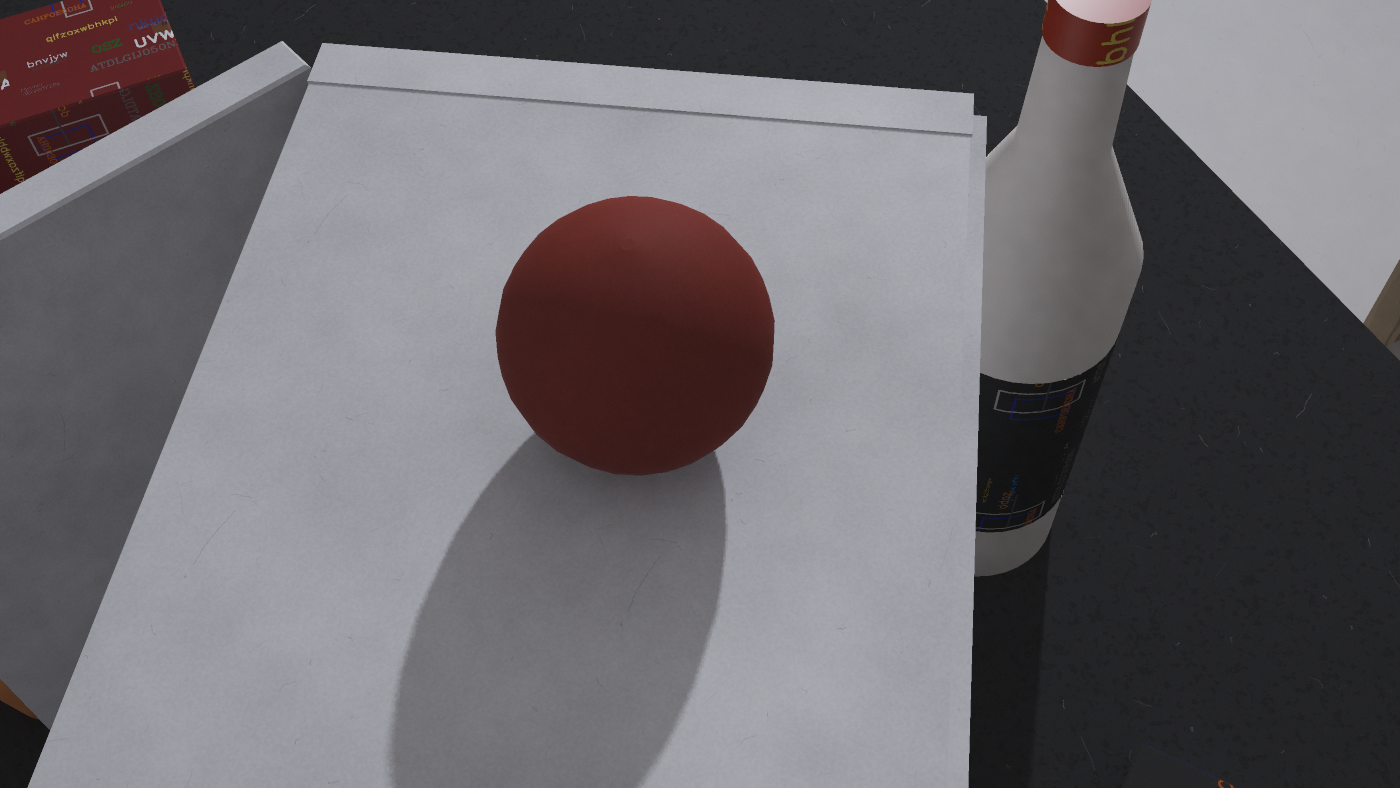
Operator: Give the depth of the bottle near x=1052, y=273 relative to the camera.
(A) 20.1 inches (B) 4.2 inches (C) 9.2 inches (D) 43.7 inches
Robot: (A)
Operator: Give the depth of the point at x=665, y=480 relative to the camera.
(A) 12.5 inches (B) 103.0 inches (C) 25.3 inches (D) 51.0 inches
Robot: (A)
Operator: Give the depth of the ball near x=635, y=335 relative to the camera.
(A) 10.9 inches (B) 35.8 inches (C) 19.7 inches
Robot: (A)
